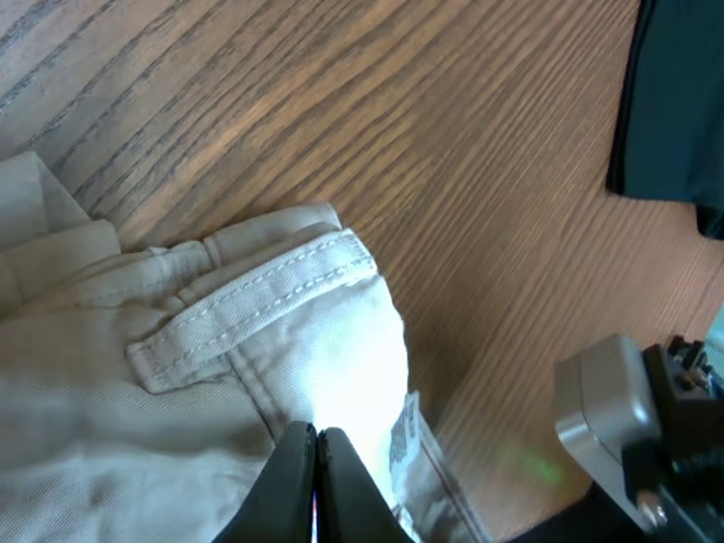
In terms of distance to the camera, which is greater: the surface at column 293, row 97 or the surface at column 92, row 76?

the surface at column 293, row 97

How much farther from the camera is the surface at column 489, row 263 than the surface at column 106, row 151? A rough figure will do. Say it as you would aloud.

twelve centimetres

How far would I have to move to get from the surface at column 293, row 97 to the surface at column 92, row 76 in a straight line? A rough figure will do. Say it as you would aloud.

six centimetres

How far off is the surface at column 76, row 242 from whoever took this picture? A rough figure will do. Say it as you would aloud.

twelve centimetres

How far is the surface at column 319, row 273 from where the picture was taken? A rough figure will do. Say it as you would aloud.

fifteen centimetres

